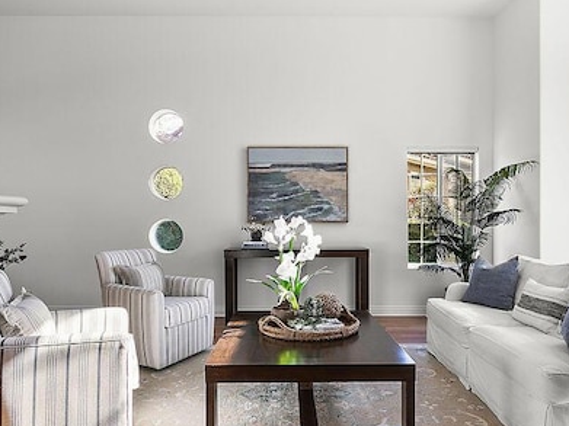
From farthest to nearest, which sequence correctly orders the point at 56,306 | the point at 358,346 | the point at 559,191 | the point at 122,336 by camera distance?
the point at 56,306 > the point at 559,191 > the point at 358,346 > the point at 122,336

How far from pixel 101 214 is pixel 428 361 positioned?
390cm

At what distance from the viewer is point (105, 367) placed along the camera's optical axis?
2.30 metres

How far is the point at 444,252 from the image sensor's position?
5860mm

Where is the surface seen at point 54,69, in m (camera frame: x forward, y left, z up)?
(6.39, 2.51, 1.57)

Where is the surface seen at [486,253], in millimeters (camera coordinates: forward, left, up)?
(6372, -2294, -463)

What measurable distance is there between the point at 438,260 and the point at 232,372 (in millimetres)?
4175

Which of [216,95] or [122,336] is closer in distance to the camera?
[122,336]

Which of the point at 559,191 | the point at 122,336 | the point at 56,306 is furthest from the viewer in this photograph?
the point at 56,306

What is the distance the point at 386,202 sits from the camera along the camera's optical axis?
20.6ft

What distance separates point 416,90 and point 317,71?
1111mm

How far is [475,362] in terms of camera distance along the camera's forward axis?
10.9ft

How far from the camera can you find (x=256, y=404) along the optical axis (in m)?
3.25

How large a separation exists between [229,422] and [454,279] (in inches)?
157

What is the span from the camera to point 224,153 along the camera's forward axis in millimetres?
6296

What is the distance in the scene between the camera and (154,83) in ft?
20.8

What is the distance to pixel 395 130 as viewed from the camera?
20.6 ft

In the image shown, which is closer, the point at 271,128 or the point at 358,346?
the point at 358,346

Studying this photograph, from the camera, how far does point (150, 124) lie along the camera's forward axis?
6.35m

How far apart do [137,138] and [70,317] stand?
3.47 meters

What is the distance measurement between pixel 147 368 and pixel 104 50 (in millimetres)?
3865

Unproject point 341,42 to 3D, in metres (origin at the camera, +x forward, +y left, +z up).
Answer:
(6.31, -0.63, 1.86)

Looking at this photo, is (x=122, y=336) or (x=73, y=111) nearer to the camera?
(x=122, y=336)
